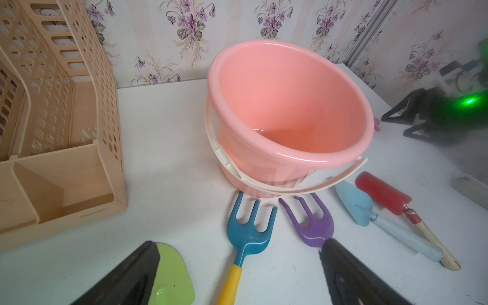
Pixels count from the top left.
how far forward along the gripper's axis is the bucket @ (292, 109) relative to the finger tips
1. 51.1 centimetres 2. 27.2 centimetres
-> 2.
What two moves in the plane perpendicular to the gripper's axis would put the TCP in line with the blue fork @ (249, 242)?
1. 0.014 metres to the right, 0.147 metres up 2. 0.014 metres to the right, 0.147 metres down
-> 2.
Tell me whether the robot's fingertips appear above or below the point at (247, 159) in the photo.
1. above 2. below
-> 2.
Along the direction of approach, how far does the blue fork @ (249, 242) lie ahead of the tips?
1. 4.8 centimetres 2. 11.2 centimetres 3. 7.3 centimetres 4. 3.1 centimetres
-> 2.
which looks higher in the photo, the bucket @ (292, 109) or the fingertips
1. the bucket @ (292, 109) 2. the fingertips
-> 1.
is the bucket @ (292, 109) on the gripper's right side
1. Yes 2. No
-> 1.
